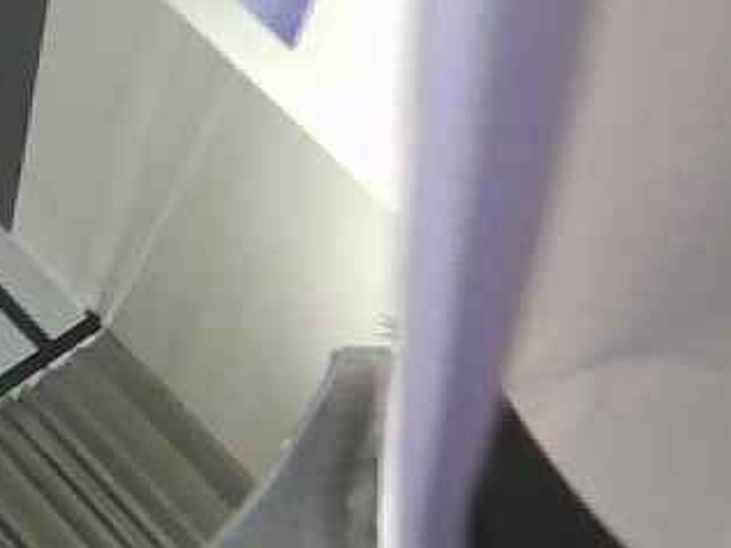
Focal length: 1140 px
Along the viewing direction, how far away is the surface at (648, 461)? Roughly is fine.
About 13 inches.
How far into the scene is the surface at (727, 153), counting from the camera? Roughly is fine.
About 10 inches.
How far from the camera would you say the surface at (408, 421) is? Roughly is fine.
About 5 inches.
